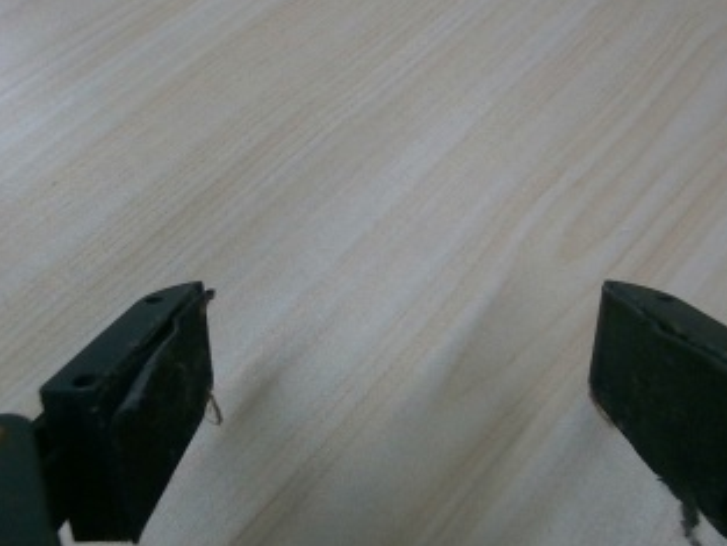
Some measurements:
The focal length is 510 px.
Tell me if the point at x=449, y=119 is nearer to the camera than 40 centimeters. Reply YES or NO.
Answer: YES.
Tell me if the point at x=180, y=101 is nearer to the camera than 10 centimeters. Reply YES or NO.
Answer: NO.
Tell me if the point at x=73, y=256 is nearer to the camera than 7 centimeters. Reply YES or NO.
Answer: NO.
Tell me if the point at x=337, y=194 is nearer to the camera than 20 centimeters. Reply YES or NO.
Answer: YES.
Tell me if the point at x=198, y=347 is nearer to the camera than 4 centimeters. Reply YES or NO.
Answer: NO.
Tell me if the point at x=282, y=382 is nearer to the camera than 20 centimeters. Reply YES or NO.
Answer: YES.
